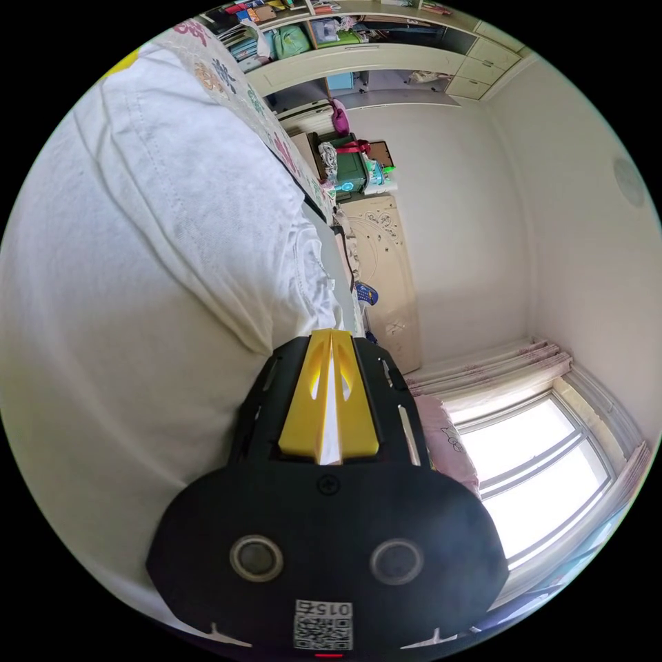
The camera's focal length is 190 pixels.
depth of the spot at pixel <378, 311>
232.5 centimeters

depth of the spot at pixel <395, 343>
255.6 centimeters

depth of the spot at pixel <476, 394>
160.9 centimeters

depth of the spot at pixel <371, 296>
217.0 centimeters

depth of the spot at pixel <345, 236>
152.2 centimeters

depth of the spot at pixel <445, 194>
170.5 centimeters

